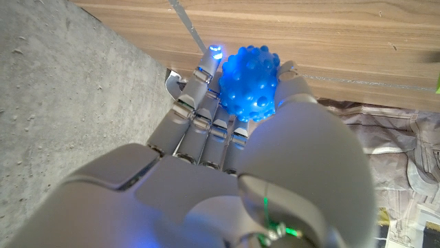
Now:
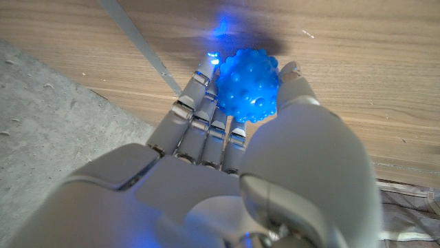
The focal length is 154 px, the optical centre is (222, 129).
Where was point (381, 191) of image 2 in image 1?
[368, 115]
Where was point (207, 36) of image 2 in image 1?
out of view
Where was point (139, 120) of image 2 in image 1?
[137, 49]
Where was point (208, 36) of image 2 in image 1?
out of view
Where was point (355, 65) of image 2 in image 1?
out of view
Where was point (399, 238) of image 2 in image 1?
[373, 152]
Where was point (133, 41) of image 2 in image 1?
out of view
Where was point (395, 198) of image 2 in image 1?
[380, 121]
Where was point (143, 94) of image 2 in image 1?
[137, 9]
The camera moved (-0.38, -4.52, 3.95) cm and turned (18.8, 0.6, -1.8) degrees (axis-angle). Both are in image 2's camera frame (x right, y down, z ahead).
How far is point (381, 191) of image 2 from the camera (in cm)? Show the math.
Match in image 1: (368, 115)
Lens distortion: small, but non-square pixels can throw off triangulation
Depth ≈ 64.3 cm
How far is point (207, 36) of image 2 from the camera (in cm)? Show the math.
Match in image 1: out of view, so can't triangulate
Depth ≈ 13.8 cm
